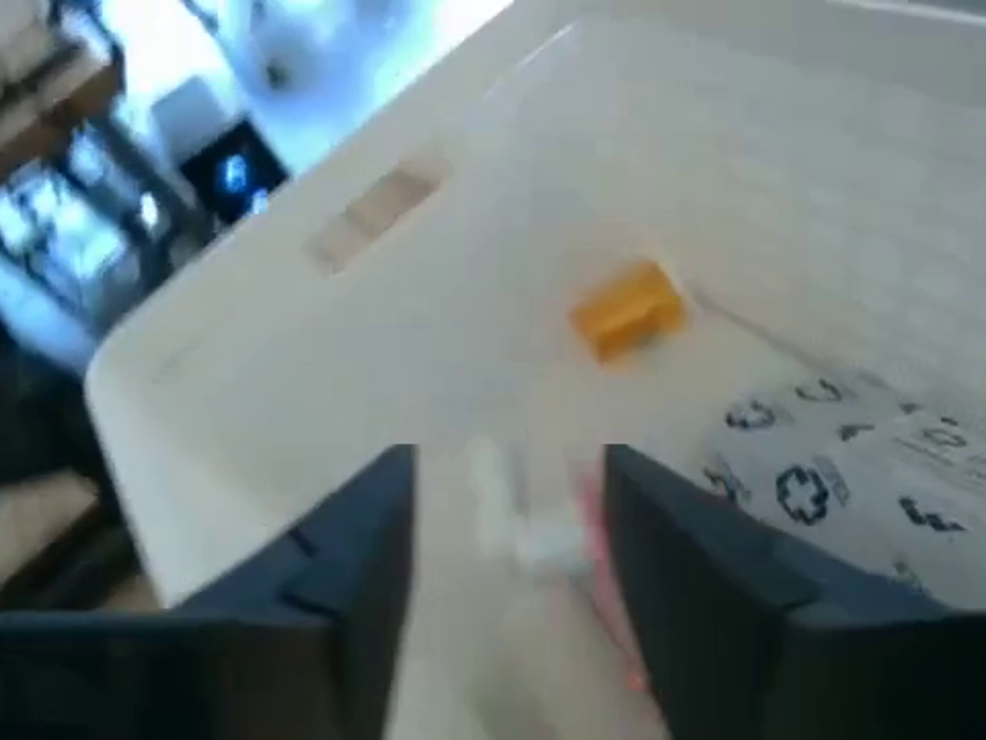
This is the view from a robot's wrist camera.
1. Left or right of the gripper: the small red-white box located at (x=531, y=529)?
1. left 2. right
2
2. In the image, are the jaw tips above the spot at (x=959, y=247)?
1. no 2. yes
1
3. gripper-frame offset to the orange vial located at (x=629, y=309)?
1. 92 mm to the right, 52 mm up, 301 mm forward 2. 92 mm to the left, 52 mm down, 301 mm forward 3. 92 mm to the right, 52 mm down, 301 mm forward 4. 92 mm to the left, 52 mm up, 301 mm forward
3
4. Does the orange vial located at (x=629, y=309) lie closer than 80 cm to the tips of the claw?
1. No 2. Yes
2
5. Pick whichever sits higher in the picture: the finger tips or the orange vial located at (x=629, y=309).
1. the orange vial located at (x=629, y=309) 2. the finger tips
1
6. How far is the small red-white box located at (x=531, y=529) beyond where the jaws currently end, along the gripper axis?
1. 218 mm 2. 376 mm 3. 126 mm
1
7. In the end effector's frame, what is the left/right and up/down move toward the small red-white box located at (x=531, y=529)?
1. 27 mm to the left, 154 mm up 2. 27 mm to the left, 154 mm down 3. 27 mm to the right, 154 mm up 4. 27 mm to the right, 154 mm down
4
